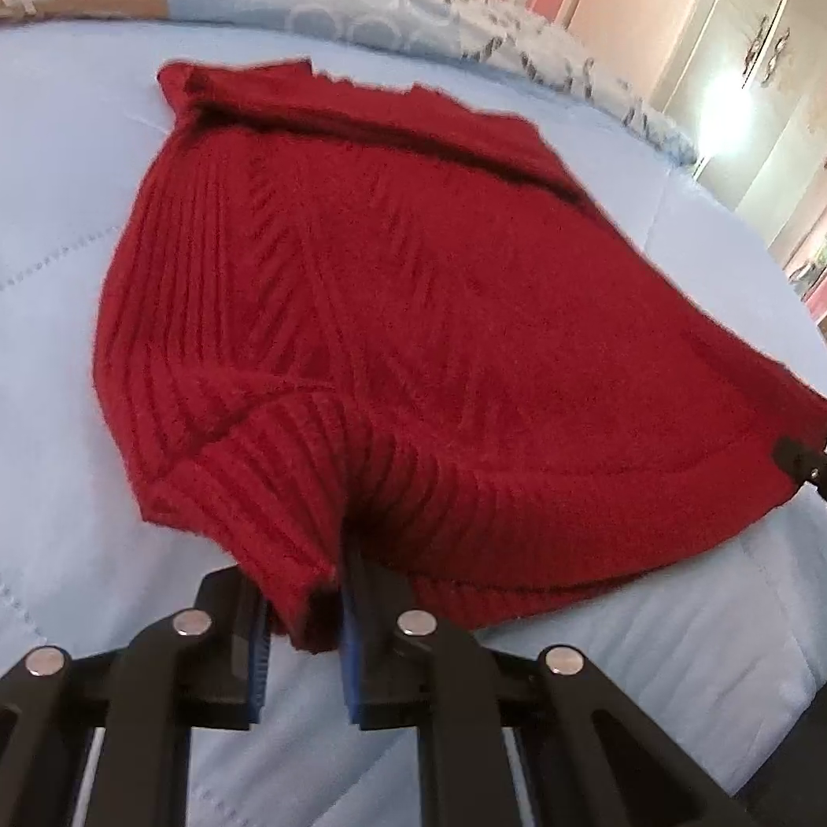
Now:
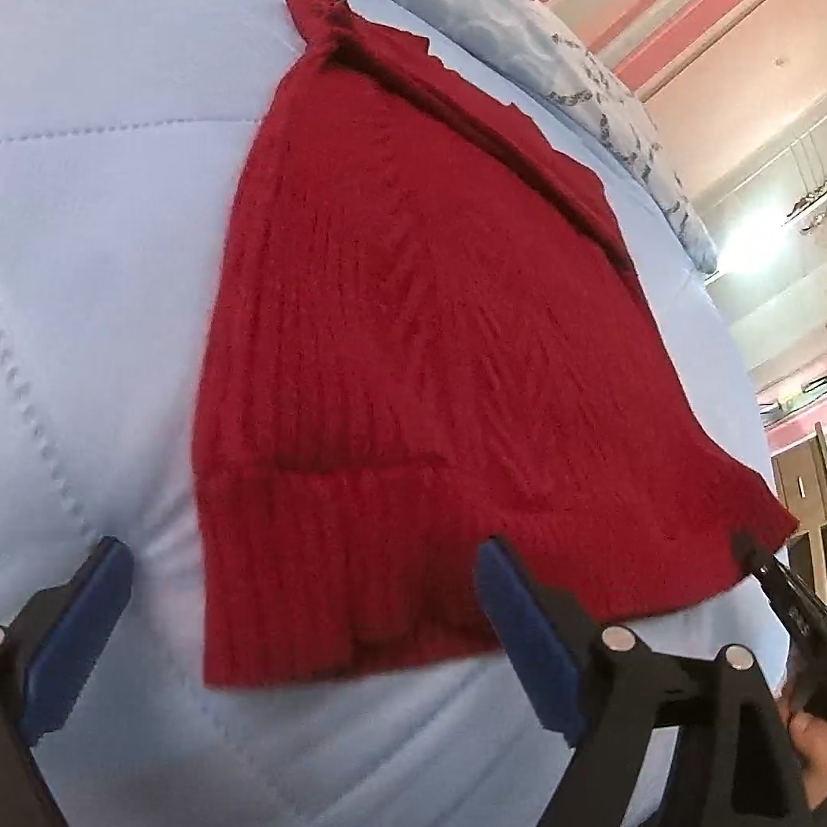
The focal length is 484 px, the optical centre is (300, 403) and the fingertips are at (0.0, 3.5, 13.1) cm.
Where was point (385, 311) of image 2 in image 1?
[254, 352]
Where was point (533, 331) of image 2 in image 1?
[453, 308]
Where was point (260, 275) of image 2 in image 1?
[121, 361]
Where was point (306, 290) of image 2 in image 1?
[162, 363]
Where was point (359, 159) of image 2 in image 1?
[224, 217]
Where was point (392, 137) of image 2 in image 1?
[266, 176]
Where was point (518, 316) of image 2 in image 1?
[429, 300]
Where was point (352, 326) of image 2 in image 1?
[214, 375]
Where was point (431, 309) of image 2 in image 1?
[311, 332]
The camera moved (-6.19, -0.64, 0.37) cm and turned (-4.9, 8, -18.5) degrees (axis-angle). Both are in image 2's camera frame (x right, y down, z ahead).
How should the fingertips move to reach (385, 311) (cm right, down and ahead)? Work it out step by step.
Match in image 1: (254, 352)
Lens distortion: small
With the camera's turn undone = (254, 352) rotated by (4.9, -8, 18.5) degrees = (211, 285)
Disparity in x = 211 − 385 = -174 px
Pixels from centre = 211 − 300 = -89 px
Depth = (focal length × move right − pixels from centre × move ahead) / disparity = (484 × (-6.19) − (-89) × 0.37) / (-174) = (-2995.96 − (-32.93)) / (-174) = -2963.03 / (-174) = 17.0 cm
Right of the camera = (x − centre x) × depth / focal length = (385 − 300) × 17.0 / 484 = 3.0 cm
Down from the camera = (y − centre y) × depth / focal length = (311 − 403) × 17.0 / 484 = -3.2 cm
Offset = (right, down, depth) − fingertips = (3.0, -3.2, 17.0) − (0.0, 3.5, 13.1) = (3.0, -6.7, 3.9) cm
Between the fingers? no
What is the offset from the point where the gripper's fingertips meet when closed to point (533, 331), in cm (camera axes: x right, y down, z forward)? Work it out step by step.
Match in image 1: (453, 308)
Lens distortion: too large to triangulate
Depth ≈ 22.6 cm
Right of the camera ≈ 12.0 cm
Down from the camera ≈ -3.7 cm
Offset = (right, down, depth) − fingertips = (12.0, -3.7, 22.6) − (0.0, 3.5, 13.1) = (12.0, -7.2, 9.5) cm
Between the fingers? no
